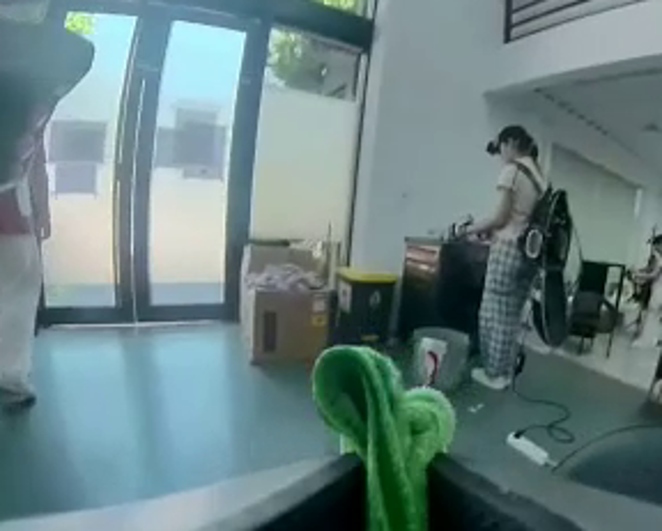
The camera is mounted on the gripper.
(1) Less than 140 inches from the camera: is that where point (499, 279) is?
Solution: Yes
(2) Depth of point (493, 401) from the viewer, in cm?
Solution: I'd say 166 centimetres.
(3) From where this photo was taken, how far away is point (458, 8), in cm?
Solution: It's 263 centimetres away.
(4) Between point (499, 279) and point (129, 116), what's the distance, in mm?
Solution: Roughly 2650 millimetres in a straight line.
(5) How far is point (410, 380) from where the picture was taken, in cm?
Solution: Looks like 192 centimetres.
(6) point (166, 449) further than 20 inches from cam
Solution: Yes
